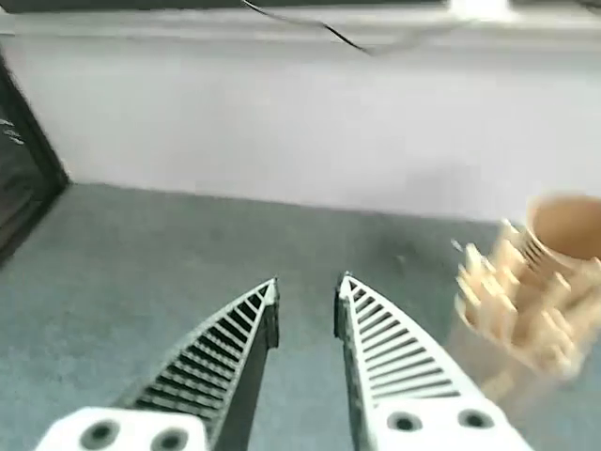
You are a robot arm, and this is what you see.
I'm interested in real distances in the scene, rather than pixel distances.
The distance from point (195, 313) to point (167, 86) is 11 inches.
Point (573, 427) is at a depth of 14 inches.
Between point (167, 86) and point (345, 23), the one more in the foreground is point (345, 23).
Relative to the camera, point (208, 267) sits at a depth of 20 inches.
